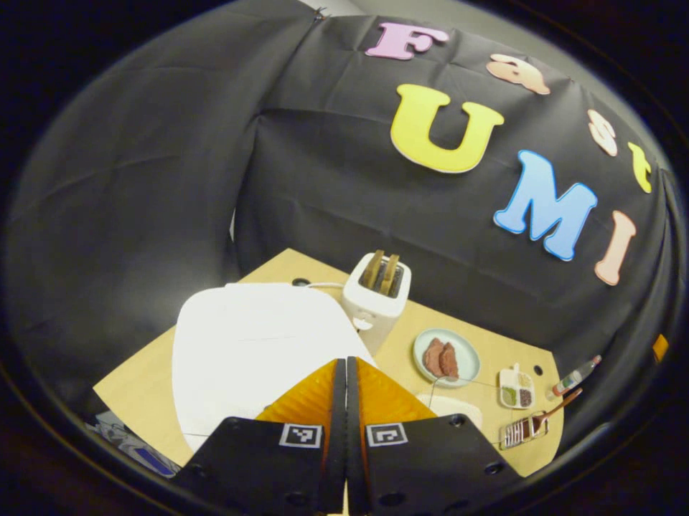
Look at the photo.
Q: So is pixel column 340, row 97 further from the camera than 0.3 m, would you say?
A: Yes.
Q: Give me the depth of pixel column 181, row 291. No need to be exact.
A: About 0.74 m.
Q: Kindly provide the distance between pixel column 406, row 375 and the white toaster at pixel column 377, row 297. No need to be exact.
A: About 0.25 m.
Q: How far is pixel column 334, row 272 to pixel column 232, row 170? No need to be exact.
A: About 0.59 m.
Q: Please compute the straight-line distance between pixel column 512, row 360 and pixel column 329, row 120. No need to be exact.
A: About 1.14 m.
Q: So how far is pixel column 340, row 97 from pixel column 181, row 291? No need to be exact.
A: About 1.02 m.
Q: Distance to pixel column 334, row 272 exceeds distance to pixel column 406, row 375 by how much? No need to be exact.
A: About 0.35 m.
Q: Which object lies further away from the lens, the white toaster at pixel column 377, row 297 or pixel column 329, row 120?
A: Pixel column 329, row 120.
